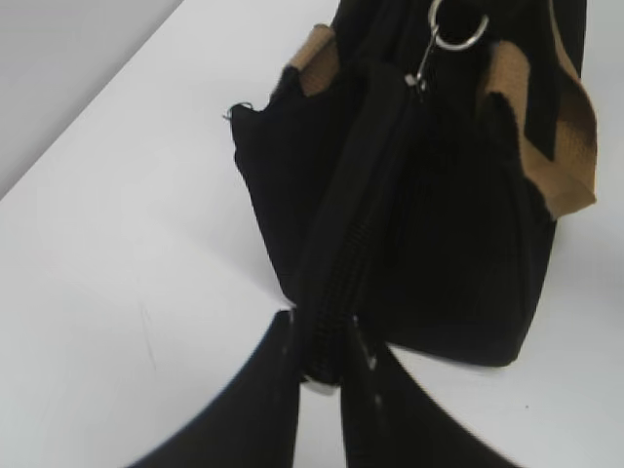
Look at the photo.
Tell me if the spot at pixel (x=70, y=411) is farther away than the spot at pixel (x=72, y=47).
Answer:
nope
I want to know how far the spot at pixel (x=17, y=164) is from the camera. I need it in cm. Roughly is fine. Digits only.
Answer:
47
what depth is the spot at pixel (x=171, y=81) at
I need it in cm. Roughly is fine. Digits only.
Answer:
46
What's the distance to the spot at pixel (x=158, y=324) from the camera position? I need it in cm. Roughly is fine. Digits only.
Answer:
35
